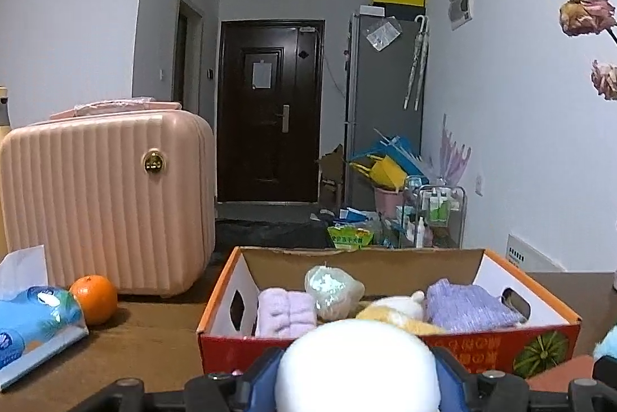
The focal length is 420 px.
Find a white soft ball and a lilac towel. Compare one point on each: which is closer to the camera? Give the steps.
White soft ball: at (358, 393), depth: about 11.6 cm
Lilac towel: at (285, 311), depth: about 39.2 cm
Depths: 11.6 < 39.2
Closer to the camera: white soft ball
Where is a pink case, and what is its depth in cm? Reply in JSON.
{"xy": [107, 204], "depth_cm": 44.5}
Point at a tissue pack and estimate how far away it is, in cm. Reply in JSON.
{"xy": [17, 331], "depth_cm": 29.6}
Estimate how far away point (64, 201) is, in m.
0.434
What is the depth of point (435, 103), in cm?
262.2
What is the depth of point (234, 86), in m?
4.362
